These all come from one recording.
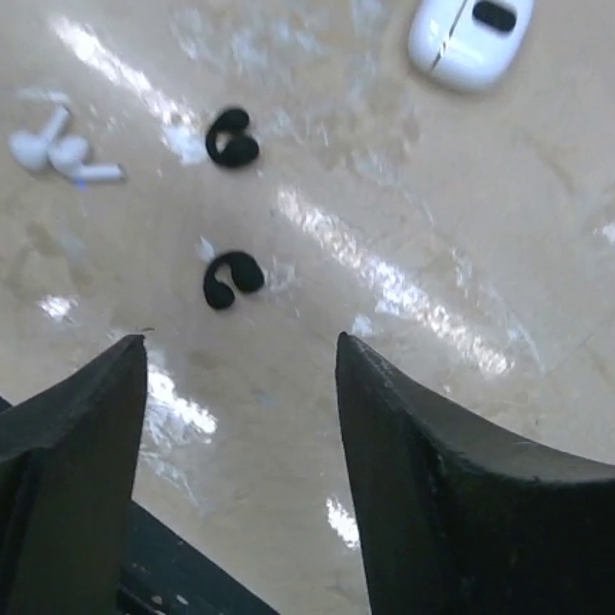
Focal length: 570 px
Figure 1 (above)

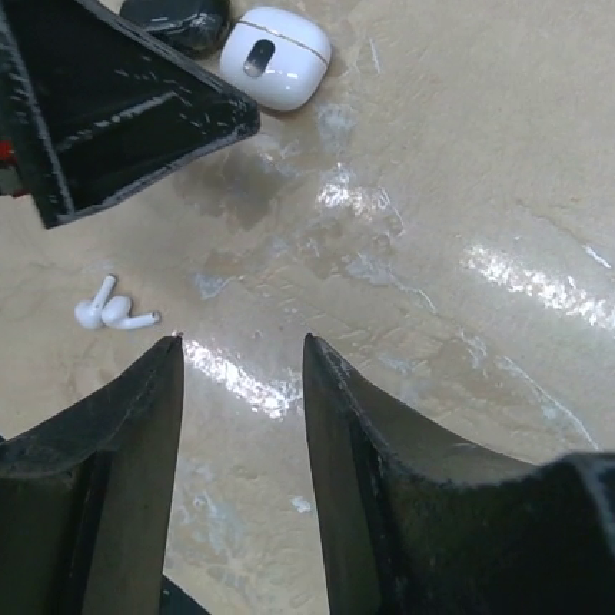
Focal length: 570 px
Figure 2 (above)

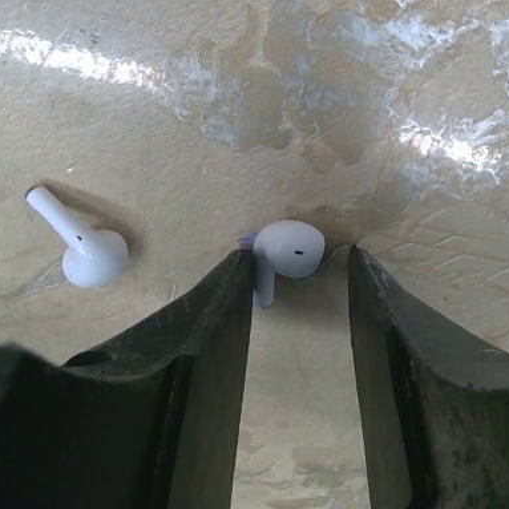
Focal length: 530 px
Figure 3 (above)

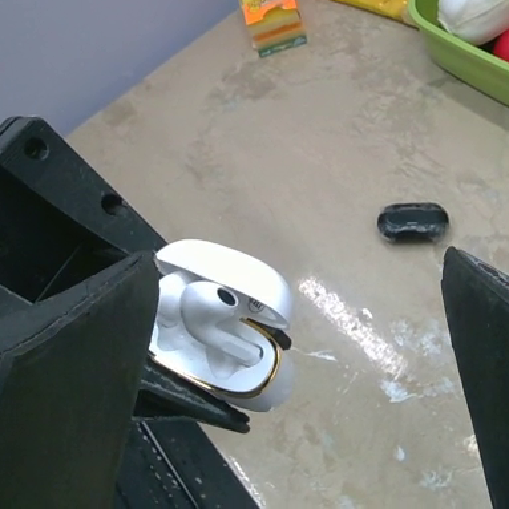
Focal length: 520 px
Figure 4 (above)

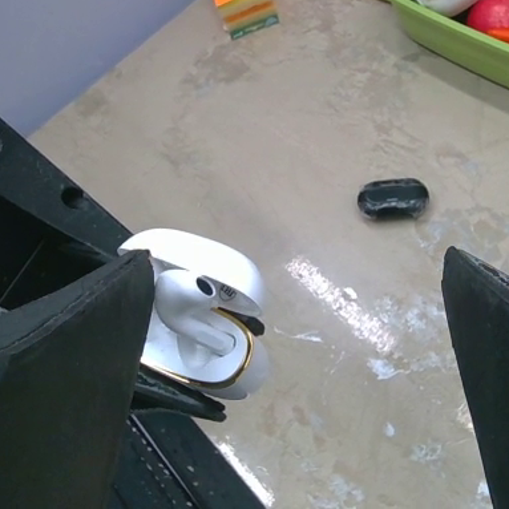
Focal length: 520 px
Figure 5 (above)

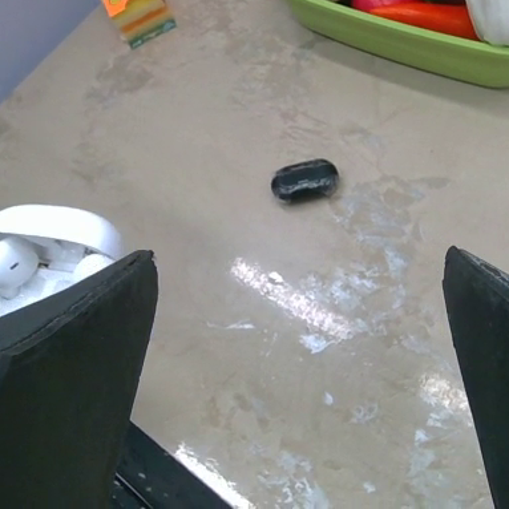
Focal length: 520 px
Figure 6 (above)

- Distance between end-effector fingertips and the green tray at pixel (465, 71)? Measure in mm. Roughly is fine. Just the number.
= 436
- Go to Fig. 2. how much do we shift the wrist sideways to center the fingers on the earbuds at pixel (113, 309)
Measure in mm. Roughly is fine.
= 69 left
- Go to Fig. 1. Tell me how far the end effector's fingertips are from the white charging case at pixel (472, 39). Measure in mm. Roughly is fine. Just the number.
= 168
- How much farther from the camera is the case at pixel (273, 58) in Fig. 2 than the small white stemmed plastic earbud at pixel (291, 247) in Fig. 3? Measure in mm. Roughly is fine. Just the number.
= 121
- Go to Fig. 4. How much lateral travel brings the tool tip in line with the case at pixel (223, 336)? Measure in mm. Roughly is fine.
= 23 left
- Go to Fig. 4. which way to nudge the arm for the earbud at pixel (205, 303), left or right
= left
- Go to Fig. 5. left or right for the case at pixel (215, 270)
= left
